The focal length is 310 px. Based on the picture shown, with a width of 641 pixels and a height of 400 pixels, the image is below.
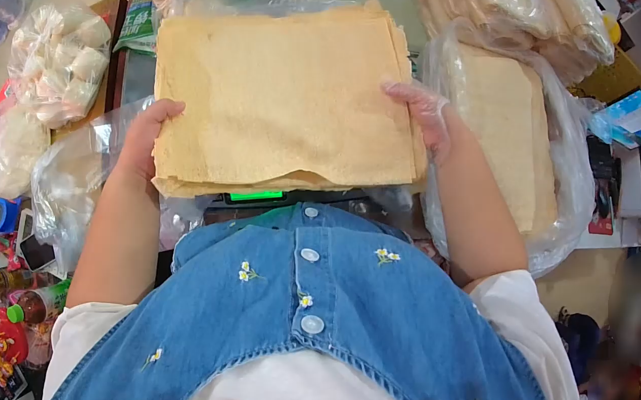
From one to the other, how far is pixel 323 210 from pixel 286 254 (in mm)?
156

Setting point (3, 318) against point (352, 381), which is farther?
point (3, 318)

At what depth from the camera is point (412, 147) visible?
41.0 cm

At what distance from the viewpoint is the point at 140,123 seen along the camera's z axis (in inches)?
11.75

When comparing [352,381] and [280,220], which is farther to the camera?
[280,220]

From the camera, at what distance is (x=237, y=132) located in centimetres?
38.1

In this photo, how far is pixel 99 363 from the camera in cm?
16.6

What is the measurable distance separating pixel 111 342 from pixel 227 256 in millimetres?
128

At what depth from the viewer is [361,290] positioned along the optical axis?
0.251 meters

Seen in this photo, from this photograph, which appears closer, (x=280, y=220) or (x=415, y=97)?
(x=415, y=97)

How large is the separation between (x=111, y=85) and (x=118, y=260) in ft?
1.466

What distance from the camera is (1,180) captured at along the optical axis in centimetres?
40.0

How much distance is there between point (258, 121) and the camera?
39.6 cm

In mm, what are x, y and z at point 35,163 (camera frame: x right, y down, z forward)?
(-608, -95, 459)

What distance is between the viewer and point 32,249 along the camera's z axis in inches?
19.95

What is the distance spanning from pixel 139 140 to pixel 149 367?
0.252 metres

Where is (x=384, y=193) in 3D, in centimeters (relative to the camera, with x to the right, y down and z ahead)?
(11.0, -1.1, 52.0)

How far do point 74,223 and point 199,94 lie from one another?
1.219 feet

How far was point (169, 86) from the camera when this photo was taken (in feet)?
1.123

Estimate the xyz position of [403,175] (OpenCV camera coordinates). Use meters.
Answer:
(0.115, -0.033, 0.413)

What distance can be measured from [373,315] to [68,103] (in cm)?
61.6
